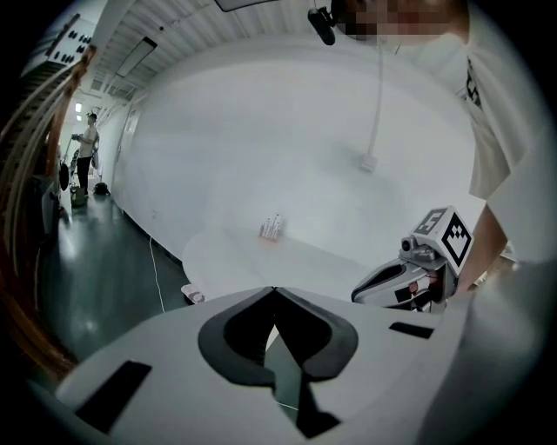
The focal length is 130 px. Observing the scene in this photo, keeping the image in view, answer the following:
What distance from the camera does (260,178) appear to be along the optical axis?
2.698 ft

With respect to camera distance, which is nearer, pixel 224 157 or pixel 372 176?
pixel 372 176

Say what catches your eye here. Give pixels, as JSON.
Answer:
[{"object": "person", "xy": [87, 148]}]

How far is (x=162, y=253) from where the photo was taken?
1.206 metres

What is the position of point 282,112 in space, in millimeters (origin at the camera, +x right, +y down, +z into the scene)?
(31, -737, 719)

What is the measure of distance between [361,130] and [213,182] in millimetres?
1070

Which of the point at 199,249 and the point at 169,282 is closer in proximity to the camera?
the point at 199,249

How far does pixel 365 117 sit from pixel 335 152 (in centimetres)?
33.5

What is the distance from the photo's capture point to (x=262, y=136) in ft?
2.545

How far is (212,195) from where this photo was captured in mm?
929

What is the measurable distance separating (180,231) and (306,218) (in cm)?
113.7

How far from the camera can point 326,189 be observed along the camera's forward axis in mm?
737

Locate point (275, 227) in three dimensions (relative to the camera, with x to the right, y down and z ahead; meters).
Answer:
(-0.012, 0.021, 0.673)

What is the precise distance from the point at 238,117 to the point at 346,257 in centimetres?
123.9

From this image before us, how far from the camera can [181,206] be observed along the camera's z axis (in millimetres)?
1031

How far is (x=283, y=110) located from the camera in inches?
28.17

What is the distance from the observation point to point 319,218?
77.2 centimetres

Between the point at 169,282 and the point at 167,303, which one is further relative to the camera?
the point at 169,282
